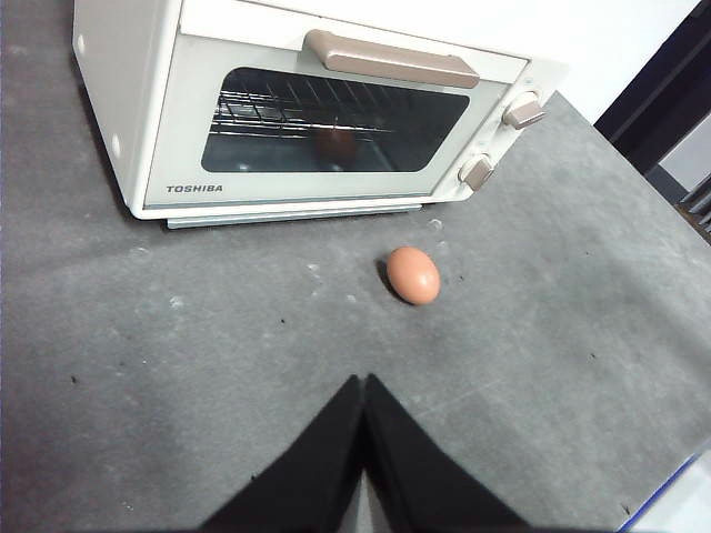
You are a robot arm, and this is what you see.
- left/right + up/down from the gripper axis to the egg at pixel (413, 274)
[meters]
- 0.045 meters to the right, then 0.097 meters down
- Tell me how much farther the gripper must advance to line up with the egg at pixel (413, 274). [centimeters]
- ~32.3 centimeters
